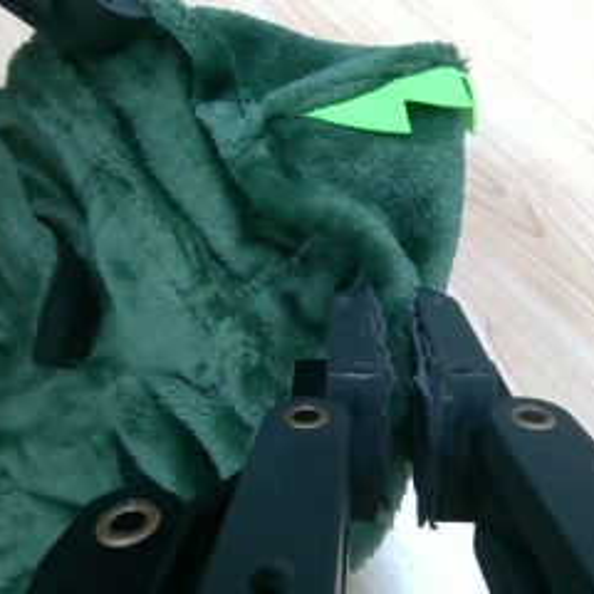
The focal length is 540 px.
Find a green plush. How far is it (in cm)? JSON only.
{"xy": [228, 206], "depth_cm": 11.7}
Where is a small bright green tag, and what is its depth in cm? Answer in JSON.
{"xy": [372, 112], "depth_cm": 10.1}
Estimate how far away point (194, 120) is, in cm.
12.0
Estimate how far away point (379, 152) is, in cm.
9.8
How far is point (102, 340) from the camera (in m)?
0.161
